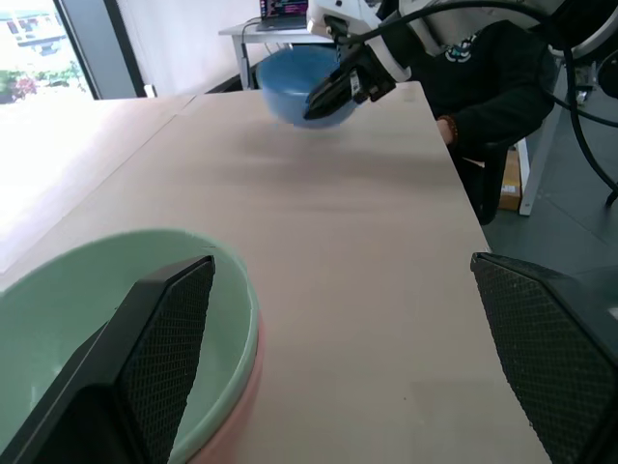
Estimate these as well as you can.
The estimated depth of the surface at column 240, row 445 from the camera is 7 in.
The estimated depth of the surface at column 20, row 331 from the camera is 7 in.
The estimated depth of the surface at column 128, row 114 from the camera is 24 in.
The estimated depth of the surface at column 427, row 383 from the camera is 8 in.
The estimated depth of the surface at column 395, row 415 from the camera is 7 in.
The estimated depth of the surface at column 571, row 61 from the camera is 12 in.
